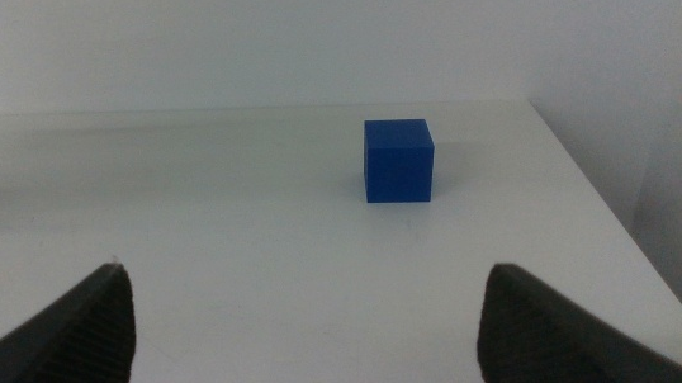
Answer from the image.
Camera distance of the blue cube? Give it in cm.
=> 43.4 cm.
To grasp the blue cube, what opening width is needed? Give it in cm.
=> 5.1 cm.
